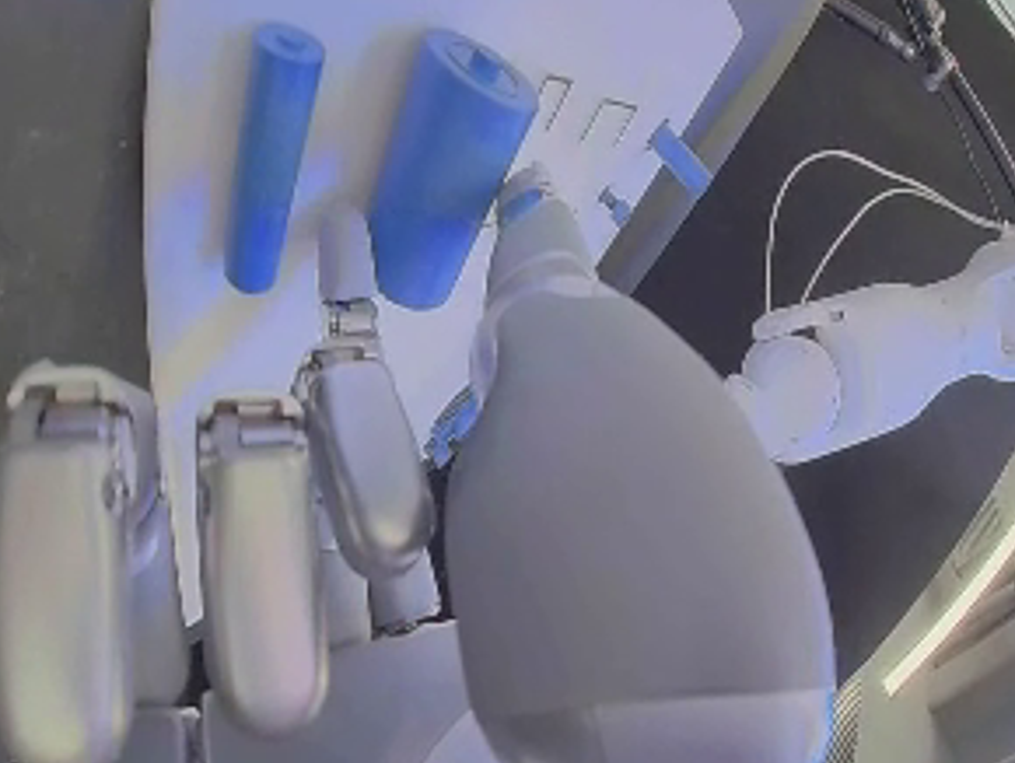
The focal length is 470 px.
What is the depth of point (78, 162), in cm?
7.8
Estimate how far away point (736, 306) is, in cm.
69.9
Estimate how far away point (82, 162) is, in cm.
7.8
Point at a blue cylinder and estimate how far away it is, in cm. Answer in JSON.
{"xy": [285, 82], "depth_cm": 8.3}
